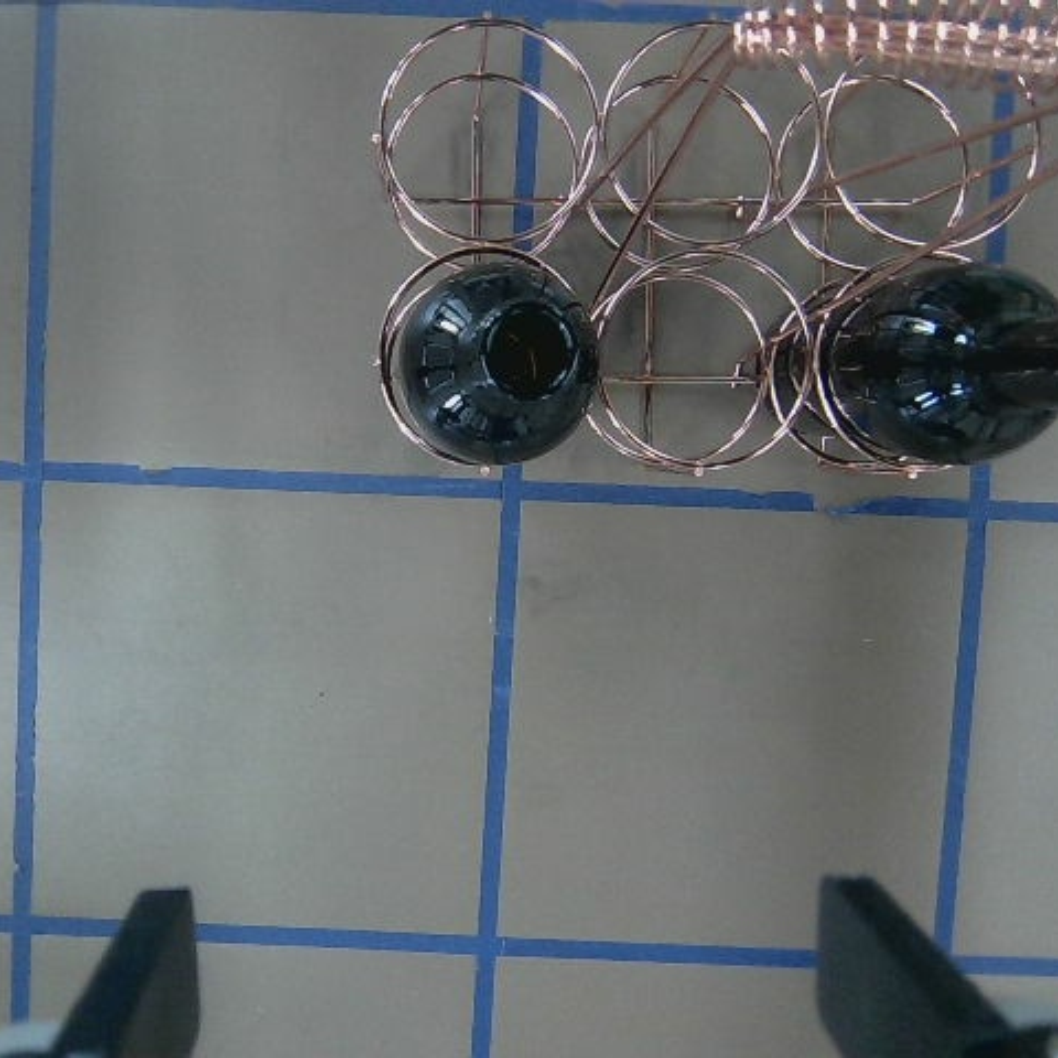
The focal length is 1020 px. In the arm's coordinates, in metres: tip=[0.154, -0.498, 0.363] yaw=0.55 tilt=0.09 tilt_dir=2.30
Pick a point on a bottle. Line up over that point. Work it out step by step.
Bottle: pixel (494, 353)
Where the gripper would land: (461, 638)
Offset right in the image ≈ 0.006 m
Offset up in the image ≈ 0.103 m
Image right, in the arm's axes = (cos(yaw), sin(yaw)) = (cos(0.55), sin(0.55)) = (0.853, 0.523)
Image up, in the arm's axes = (-sin(yaw), cos(yaw)) = (-0.523, 0.853)
Move = offset right × image right + offset up × image up = 0.006 × (0.853, 0.523) + 0.103 × (-0.523, 0.853) = (-0.049, 0.091) m
Target = tip + move = (0.154, -0.498) + (-0.049, 0.091) = (0.105, -0.407) m
Length of the move = √((-0.049)² + 0.091²) = 0.103 m
Lined up before moving (within 0.02 m)? 0.103 ≥ 0.02, so no
